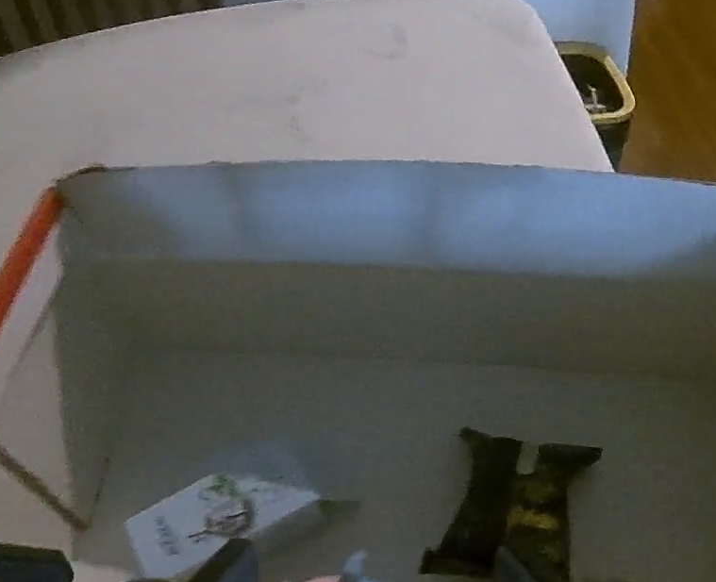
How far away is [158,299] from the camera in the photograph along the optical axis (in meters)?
0.307

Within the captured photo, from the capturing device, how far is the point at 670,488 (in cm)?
25.5

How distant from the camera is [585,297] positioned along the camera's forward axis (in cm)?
26.1

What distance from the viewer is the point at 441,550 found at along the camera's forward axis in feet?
0.765

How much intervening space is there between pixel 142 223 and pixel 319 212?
0.241 ft

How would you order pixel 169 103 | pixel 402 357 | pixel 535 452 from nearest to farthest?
1. pixel 535 452
2. pixel 402 357
3. pixel 169 103

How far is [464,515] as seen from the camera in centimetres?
24.2

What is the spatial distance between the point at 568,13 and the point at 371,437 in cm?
116.4

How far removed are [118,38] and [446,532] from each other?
20.27 inches

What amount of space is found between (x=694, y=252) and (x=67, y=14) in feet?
4.054

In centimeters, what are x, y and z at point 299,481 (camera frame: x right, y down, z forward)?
(-2.2, 6.9, 24.9)

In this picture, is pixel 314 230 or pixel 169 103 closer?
pixel 314 230

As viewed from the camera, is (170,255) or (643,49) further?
(643,49)

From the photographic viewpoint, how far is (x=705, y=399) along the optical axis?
276 mm

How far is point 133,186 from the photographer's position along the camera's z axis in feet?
0.851

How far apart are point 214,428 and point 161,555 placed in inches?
3.02

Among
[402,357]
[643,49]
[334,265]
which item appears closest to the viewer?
[334,265]

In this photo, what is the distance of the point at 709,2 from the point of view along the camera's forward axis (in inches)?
77.25

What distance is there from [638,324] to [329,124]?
248 millimetres

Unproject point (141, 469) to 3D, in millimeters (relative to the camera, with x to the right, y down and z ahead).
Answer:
(-97, 77, 296)

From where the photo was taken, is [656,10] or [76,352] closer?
[76,352]

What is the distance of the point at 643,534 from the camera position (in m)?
0.245

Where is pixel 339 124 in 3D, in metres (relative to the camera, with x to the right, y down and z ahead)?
(-0.012, -0.107, 0.440)
